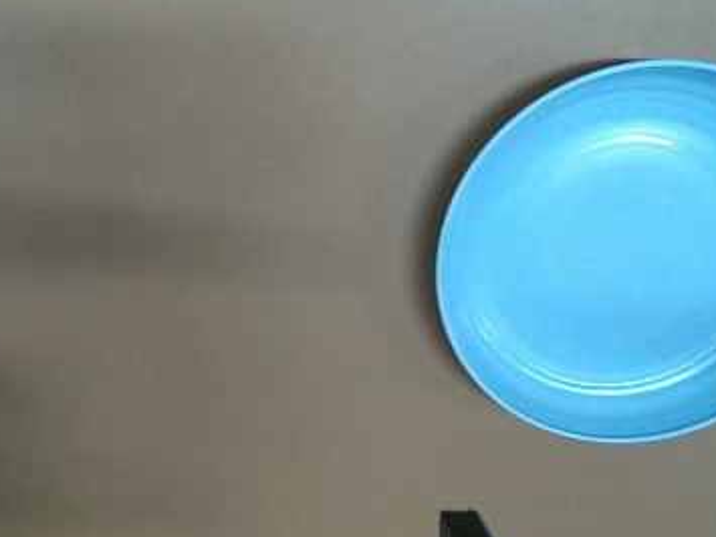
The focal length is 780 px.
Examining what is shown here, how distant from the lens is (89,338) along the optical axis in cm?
42.1

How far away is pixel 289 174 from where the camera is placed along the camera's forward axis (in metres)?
0.397

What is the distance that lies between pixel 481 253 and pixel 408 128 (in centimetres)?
7.4

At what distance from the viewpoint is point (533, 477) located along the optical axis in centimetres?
46.6

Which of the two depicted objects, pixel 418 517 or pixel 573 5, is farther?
pixel 418 517

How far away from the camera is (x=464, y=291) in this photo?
1.349ft

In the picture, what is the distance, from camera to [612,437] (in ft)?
1.419

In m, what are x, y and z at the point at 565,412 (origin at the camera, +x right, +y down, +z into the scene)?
(0.109, 0.076, 0.433)

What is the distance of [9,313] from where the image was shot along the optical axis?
1.354 feet

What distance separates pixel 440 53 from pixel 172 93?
0.436ft

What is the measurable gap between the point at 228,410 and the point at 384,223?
0.457 ft

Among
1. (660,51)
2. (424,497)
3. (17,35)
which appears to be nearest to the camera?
(17,35)

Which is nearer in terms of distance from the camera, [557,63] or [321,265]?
[557,63]

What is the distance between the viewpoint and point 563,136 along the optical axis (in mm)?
393

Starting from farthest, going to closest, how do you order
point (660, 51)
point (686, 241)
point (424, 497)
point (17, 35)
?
point (424, 497)
point (686, 241)
point (660, 51)
point (17, 35)

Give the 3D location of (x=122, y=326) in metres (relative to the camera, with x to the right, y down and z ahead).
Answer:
(-0.130, 0.032, 0.419)

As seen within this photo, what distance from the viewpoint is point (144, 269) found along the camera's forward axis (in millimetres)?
409

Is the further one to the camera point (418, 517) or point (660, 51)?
point (418, 517)

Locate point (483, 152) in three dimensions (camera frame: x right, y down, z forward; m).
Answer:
(0.057, -0.055, 0.373)

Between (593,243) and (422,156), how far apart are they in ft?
0.325

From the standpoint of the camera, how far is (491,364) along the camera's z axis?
0.423m

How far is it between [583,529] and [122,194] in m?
0.328

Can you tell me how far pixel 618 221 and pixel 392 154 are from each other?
0.392 feet
